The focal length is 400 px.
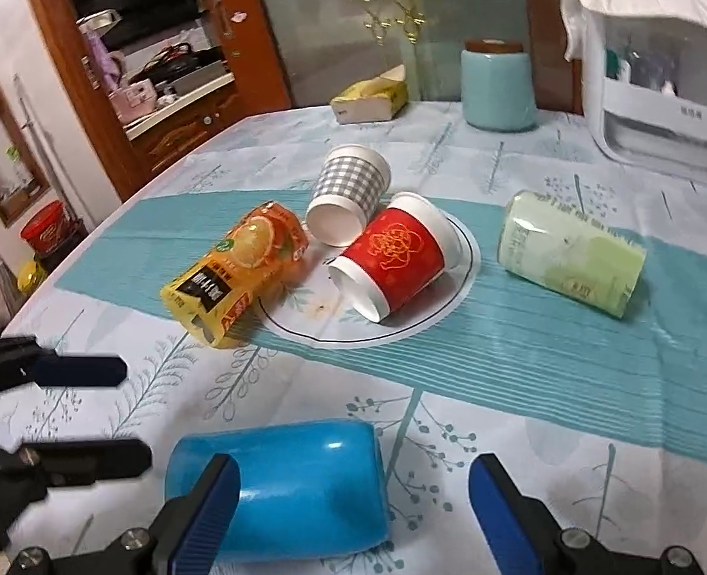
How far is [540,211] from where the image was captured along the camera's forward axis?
0.25 meters

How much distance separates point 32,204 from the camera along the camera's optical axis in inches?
49.31

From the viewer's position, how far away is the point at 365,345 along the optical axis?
0.27 m

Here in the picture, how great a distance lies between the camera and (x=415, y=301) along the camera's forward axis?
0.969 ft

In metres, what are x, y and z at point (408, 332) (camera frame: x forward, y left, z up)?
(0.274, -0.039, -0.031)

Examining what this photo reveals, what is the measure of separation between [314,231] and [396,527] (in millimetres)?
260

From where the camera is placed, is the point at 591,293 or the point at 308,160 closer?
the point at 591,293

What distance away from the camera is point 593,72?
0.39 m

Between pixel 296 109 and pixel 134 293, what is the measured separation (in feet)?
2.06

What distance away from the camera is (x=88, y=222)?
1485 millimetres

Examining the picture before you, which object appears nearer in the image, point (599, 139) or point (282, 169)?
point (599, 139)

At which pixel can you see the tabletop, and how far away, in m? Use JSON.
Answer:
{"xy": [642, 504], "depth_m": 0.147}

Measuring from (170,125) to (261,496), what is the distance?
168.1 centimetres

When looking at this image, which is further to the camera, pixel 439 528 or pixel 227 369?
pixel 227 369

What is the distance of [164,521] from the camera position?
0.07 meters

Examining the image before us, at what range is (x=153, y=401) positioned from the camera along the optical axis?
0.896 feet

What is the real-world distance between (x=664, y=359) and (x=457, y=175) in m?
0.30

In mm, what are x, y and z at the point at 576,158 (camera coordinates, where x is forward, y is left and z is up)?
(436, -285, 179)
